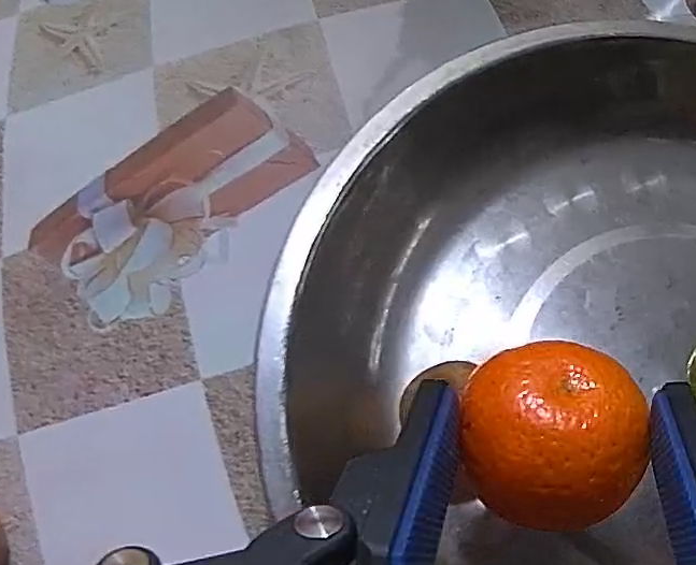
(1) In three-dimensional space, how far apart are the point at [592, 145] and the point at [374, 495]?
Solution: 15.6 cm
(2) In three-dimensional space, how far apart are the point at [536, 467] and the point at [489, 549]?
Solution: 6.2 cm
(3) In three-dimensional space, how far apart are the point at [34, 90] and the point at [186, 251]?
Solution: 10.8 cm
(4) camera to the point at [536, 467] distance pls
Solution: 11.1 cm
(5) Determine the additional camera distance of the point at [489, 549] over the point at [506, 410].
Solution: 4.5 cm
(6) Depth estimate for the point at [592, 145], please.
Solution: 20.4 cm
